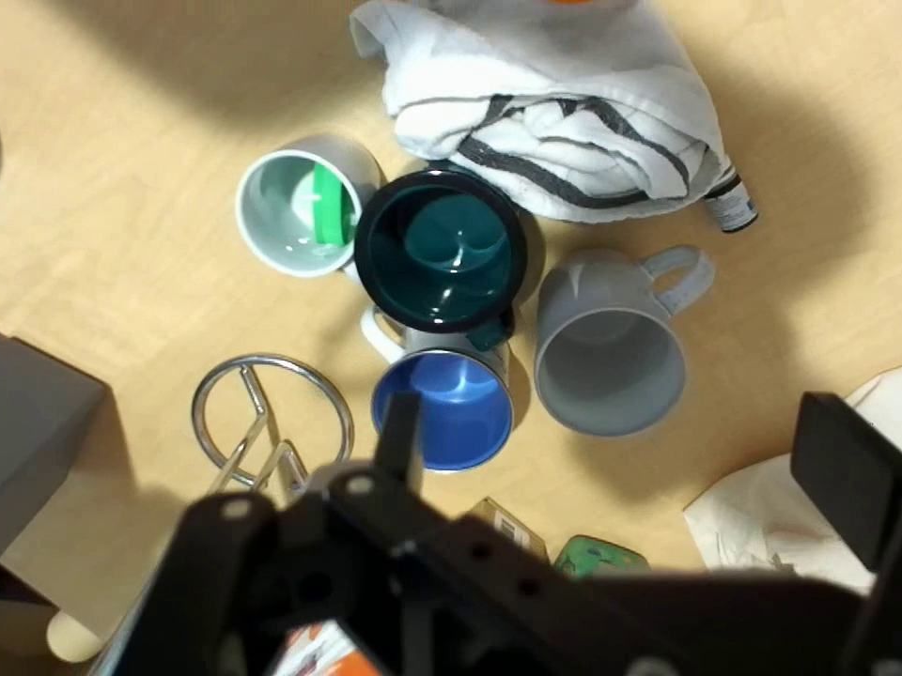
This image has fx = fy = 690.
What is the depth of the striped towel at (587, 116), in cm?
39.2
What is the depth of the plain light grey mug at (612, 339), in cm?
46.9
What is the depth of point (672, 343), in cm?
42.7
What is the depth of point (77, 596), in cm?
67.6
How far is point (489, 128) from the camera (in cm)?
39.8
